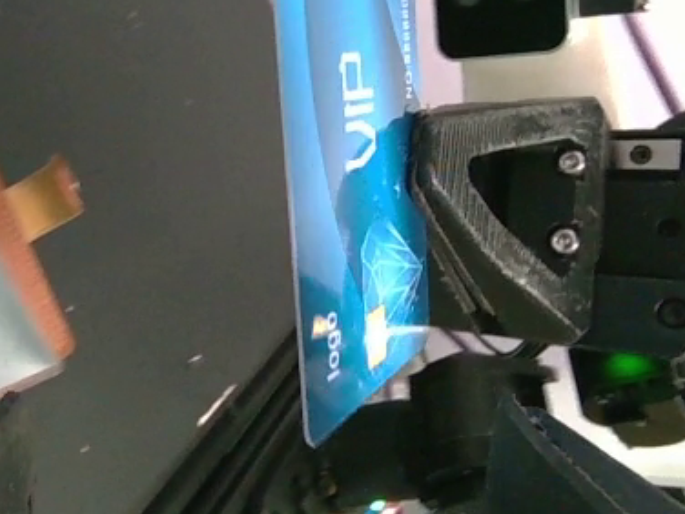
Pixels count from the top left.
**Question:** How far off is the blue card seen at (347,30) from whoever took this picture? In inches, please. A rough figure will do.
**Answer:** 5 inches

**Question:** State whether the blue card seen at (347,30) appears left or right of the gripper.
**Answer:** right

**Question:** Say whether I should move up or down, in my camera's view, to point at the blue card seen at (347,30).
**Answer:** up

